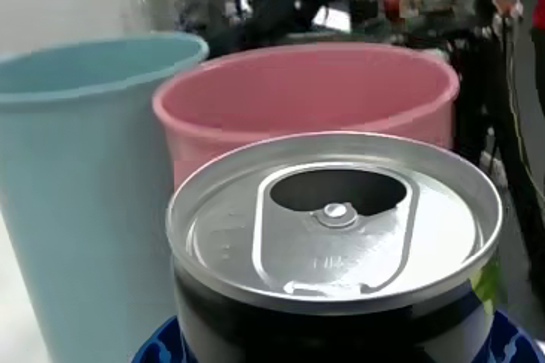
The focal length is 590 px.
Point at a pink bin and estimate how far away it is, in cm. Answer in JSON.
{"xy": [364, 75], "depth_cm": 38.5}
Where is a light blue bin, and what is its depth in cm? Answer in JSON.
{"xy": [79, 167], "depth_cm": 34.8}
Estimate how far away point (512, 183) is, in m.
0.88
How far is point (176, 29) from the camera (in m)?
2.00
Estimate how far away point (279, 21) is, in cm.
63.4
